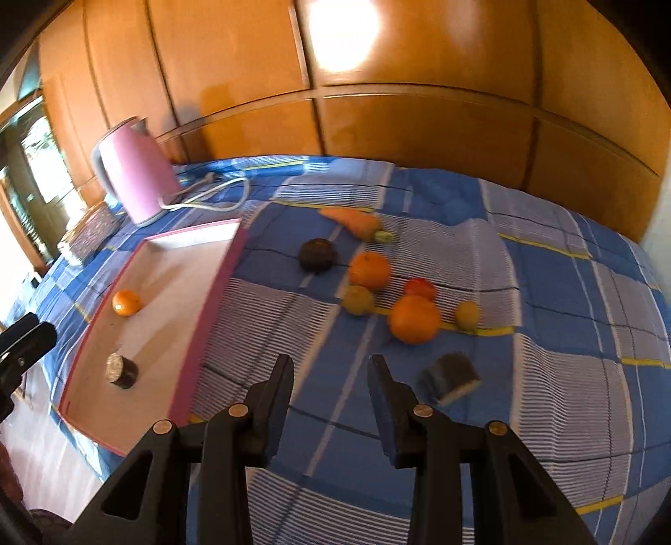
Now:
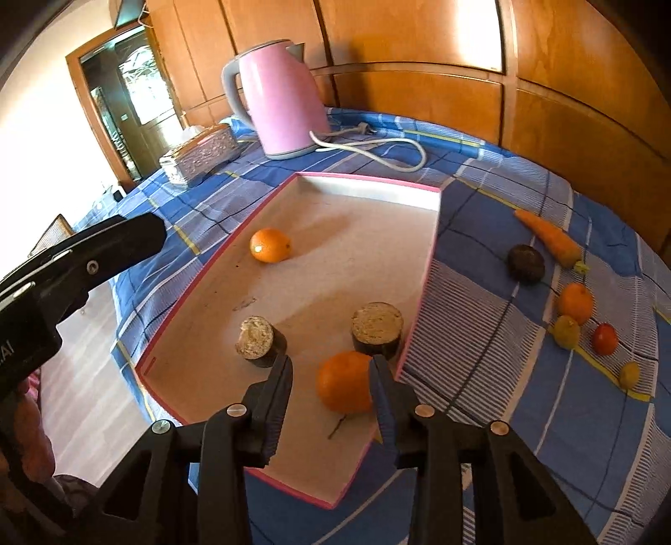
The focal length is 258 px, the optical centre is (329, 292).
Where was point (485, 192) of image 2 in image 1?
[296, 204]
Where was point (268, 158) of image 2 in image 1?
[137, 227]
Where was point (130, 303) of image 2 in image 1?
[53, 371]
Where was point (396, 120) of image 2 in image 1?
[233, 162]
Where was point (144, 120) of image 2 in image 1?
[47, 199]
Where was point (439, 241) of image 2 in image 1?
[243, 262]
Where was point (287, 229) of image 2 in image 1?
[138, 288]
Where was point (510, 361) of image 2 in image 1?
[294, 341]
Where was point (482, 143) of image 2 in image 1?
[306, 158]
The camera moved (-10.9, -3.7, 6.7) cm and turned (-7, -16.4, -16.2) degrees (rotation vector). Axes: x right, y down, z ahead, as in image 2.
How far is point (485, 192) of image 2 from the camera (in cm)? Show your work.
In image 1: (296, 204)
Lens distortion: too large to triangulate
Depth ~ 27.8 cm
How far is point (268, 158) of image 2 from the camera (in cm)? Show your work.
In image 1: (137, 227)
Lens distortion: too large to triangulate
Depth ~ 46.3 cm
